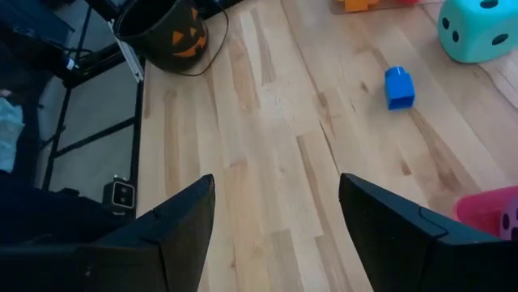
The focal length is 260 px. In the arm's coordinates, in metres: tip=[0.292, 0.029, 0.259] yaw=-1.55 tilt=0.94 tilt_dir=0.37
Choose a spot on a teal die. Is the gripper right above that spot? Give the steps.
Teal die: pixel (477, 23)
Spot straight below the gripper: (358, 253)
Error right in the picture ≈ 0.189 m
Error up in the picture ≈ 0.244 m
Picture right, in the arm's axes = (cos(yaw), sin(yaw)) = (cos(-1.55), sin(-1.55)) = (0.021, -1.000)
Picture up, in the arm's axes = (-sin(yaw), cos(yaw)) = (1.000, 0.021)
Move = error right × picture right + error up × picture up = 0.189 × (0.021, -1.000) + 0.244 × (1.000, 0.021) = (0.248, -0.184) m
New position = tip + move = (0.292, 0.029) + (0.248, -0.184) = (0.540, -0.155) m
Distance to move = √(0.248² + (-0.184)²) = 0.309 m
Lined up (within 0.02 m)? 0.309 ≥ 0.02, so no
